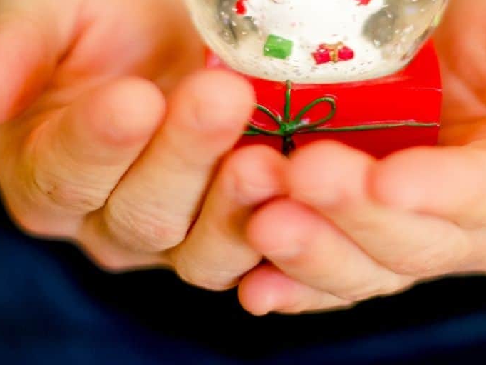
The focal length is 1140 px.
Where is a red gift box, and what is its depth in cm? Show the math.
Position in the image: (350, 110)
Endpoints: (251, 118), (440, 103)
Size in pixels = √((440 - 251)² + (118 - 103)²) = 190 px
Physical size ≈ 3.9 cm
Distance = focal length × physical size / size in pixels = 1140 × 3.9 / 190 = 23.4 cm
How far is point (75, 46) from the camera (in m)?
0.256
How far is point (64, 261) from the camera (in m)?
0.284
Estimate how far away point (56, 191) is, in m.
0.225
